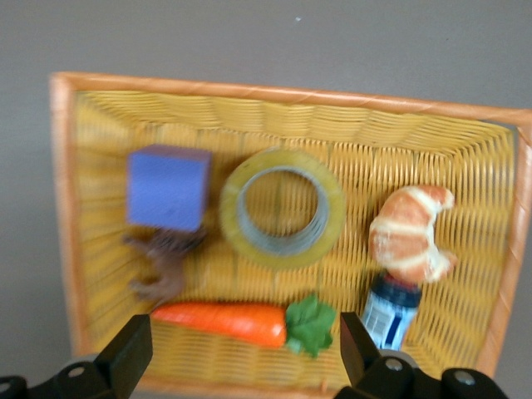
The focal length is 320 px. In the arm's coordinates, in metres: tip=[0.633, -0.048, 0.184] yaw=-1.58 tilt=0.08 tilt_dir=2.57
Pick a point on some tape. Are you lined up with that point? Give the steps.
Tape: at (283, 209)
Going straight down, the gripper lands at: (263, 225)
Offset right in the picture ≈ 0.020 m
Offset up in the picture ≈ 0.018 m
Picture right, in the arm's axes = (cos(yaw), sin(yaw)) = (cos(-1.58), sin(-1.58)) = (-0.009, -1.000)
Picture up, in the arm's axes = (-sin(yaw), cos(yaw)) = (1.000, -0.009)
Move = offset right × picture right + offset up × picture up = 0.020 × (-0.009, -1.000) + 0.018 × (1.000, -0.009) = (0.018, -0.020) m
Target = tip + move = (0.633, -0.048) + (0.018, -0.020) = (0.651, -0.068) m
Distance to move = √(0.018² + (-0.020)²) = 0.027 m
Lined up (within 0.02 m)? 0.027 ≥ 0.02, so no
